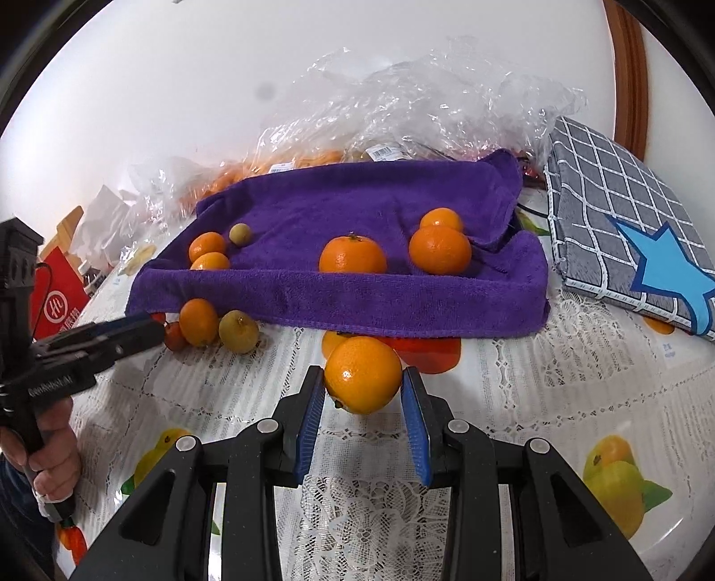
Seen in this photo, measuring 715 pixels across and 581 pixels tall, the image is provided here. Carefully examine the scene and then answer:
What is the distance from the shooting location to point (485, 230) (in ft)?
0.684

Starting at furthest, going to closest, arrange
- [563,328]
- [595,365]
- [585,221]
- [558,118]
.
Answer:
[558,118] > [585,221] > [563,328] > [595,365]

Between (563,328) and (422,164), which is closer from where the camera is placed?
(563,328)

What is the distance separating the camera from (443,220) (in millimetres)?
191

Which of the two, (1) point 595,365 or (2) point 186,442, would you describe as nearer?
(2) point 186,442

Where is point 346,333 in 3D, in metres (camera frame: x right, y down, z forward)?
(-0.010, 0.018, 0.168)

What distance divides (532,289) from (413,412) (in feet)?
0.304

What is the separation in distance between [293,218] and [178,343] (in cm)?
17.9

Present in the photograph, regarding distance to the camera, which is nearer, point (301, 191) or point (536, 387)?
point (536, 387)

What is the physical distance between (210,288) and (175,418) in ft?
0.320

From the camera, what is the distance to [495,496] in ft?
0.155

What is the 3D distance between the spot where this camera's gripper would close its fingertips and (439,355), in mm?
47

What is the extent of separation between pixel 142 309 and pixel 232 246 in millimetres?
122

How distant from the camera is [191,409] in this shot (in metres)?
0.144

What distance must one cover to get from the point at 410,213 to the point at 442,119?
18.4 centimetres

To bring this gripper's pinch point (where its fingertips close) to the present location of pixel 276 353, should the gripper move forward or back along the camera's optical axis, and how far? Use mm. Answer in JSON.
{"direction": "forward", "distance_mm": 39}

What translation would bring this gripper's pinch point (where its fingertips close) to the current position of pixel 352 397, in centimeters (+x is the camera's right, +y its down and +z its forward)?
(-0.5, 0.2, -2.2)

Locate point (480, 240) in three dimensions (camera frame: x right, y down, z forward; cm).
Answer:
(8.9, -4.9, 19.2)

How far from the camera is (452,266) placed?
16.5cm

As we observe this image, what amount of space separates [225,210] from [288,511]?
33.3cm

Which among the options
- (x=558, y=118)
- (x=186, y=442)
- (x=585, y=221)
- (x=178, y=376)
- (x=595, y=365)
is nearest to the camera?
(x=186, y=442)

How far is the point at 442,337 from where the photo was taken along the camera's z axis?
0.509ft

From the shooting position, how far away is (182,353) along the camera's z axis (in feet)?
0.587

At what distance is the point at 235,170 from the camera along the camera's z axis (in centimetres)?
41.7

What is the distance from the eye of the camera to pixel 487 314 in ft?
0.447

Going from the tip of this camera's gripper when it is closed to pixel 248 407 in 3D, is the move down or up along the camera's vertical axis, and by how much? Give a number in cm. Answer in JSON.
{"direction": "down", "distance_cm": 2.4}

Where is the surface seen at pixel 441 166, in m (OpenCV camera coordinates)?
(0.087, -0.153, 0.270)
